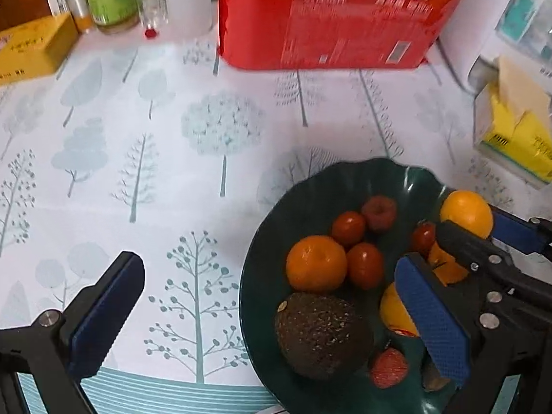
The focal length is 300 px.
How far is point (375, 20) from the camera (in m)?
0.280
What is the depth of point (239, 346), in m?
0.202
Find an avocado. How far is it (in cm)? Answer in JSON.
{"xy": [321, 334], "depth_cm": 15.7}
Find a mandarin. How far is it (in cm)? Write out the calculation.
Location: (316, 262)
Edge pixels: (285, 264), (348, 264)
Size in pixels = 348 - 285 = 63 px
Actual size: about 4.6 cm
Depth = focal length * actual size / size in pixels = 300 * 4.6 / 63 = 21.9 cm
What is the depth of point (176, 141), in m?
0.291
